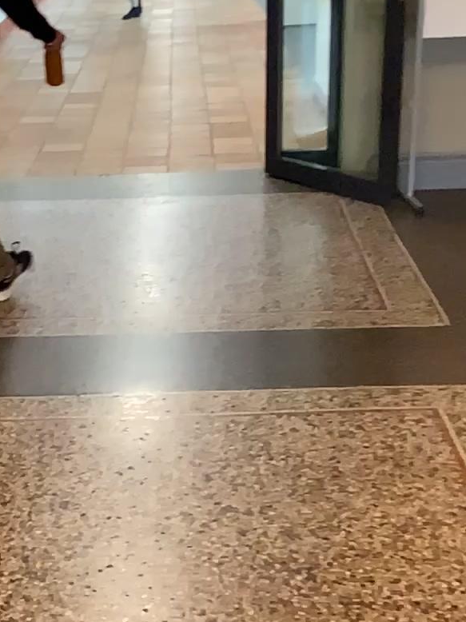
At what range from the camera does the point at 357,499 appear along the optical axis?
126 inches

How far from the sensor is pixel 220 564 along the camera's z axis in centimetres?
289

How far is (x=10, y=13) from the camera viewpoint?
4075 mm

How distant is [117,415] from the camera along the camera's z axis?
370 cm

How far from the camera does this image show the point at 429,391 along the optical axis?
3862 mm

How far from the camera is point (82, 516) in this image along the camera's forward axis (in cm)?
311

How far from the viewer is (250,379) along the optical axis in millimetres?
3958

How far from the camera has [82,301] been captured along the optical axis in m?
4.66
